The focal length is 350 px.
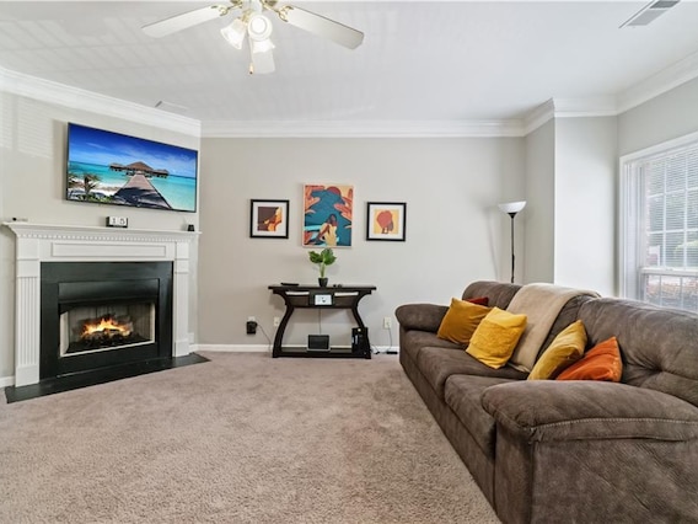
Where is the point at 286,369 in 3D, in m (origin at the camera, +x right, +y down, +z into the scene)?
(-0.62, 1.05, 3.38)

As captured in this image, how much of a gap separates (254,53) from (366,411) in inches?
93.5

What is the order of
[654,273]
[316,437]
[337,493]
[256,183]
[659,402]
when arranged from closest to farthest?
1. [659,402]
2. [337,493]
3. [316,437]
4. [654,273]
5. [256,183]

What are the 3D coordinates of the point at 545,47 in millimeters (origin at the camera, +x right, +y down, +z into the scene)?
(1423, -1566, 2625)

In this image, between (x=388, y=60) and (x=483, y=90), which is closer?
(x=388, y=60)

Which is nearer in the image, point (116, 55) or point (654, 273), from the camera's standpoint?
point (116, 55)

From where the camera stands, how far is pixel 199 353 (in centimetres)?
385

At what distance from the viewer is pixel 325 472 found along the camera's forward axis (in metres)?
1.78

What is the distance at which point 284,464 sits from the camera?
6.04 feet

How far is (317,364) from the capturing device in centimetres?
357

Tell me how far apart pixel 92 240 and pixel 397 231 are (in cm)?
313

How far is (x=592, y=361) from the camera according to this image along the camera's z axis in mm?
1638

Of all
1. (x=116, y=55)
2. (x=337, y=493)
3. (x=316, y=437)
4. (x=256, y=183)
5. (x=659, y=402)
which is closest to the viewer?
(x=659, y=402)

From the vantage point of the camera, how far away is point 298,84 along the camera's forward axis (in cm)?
312

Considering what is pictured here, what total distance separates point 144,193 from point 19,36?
1.47 metres

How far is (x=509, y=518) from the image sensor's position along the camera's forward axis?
139 cm

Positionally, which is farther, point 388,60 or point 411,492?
point 388,60

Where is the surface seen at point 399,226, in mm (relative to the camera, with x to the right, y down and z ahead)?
(583, -407, 4098)

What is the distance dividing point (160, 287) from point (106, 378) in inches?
39.4

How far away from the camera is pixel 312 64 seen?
2.79 meters

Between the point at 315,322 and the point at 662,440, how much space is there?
3.16 meters

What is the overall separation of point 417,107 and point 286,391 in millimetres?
3032

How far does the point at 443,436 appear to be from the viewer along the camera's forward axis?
218cm
